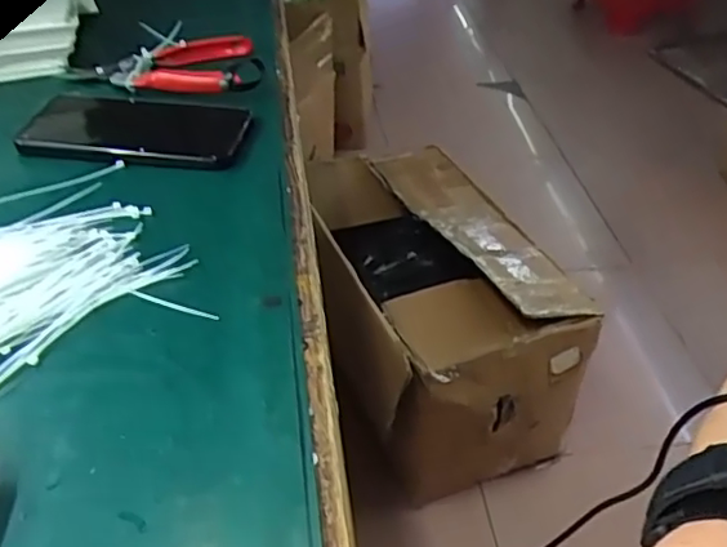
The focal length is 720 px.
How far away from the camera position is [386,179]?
131.7 cm

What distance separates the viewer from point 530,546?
114.8 centimetres

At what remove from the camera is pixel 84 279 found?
0.40m

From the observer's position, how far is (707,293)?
1747mm

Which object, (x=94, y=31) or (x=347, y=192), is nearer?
(x=94, y=31)

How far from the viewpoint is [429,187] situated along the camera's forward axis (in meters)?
1.30

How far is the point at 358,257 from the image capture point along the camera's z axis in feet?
4.49

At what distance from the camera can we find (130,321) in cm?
37.8

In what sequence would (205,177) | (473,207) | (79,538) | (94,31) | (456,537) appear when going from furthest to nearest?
(473,207)
(456,537)
(94,31)
(205,177)
(79,538)

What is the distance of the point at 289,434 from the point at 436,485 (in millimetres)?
850

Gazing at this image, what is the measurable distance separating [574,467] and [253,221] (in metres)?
0.94

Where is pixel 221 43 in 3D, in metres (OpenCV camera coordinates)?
(-0.123, -0.199, 0.620)

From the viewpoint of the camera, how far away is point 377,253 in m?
1.37

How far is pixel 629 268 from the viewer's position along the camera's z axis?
1869 mm

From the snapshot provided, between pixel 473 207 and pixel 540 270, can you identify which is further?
pixel 473 207

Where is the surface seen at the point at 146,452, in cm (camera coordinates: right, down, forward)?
(-9.5, 7.8, 31.6)

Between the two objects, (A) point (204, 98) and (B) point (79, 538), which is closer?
(B) point (79, 538)

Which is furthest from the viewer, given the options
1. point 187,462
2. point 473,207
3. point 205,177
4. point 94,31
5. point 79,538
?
point 473,207

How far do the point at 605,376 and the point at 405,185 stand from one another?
0.81 m

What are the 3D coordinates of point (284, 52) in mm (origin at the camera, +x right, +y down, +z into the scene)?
(-72, -200, 649)

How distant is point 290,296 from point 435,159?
3.455 ft

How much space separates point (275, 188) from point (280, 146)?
0.05 metres

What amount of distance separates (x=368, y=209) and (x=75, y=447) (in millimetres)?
1037
